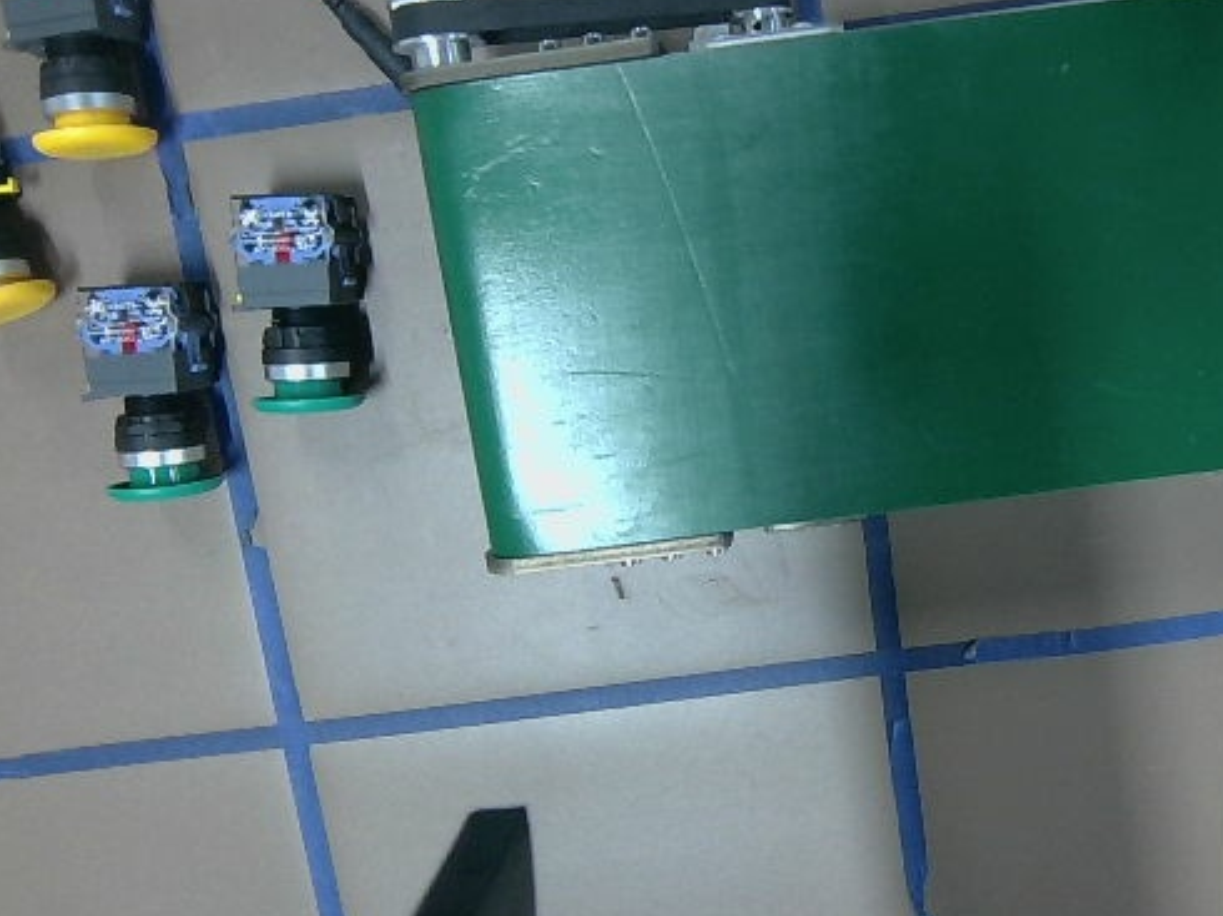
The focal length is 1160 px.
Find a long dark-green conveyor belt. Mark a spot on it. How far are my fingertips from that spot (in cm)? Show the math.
Where the fingertips would meet: pixel (875, 826), depth ≈ 16.0 cm
Long dark-green conveyor belt: pixel (1029, 233), depth ≈ 35.6 cm
Forward = object depth - fingertip depth = 35.6 - 16.0 = 19.6 cm
Right of the fingertips ≈ 6.3 cm
Down from the fingertips ≈ -11.2 cm
Distance = √(forward² + right² + down²) = √(19.6² + 6.3² + (-11.2)²) = 23.4 cm
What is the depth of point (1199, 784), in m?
0.465
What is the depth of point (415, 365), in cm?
44.0
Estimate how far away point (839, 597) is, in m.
0.451
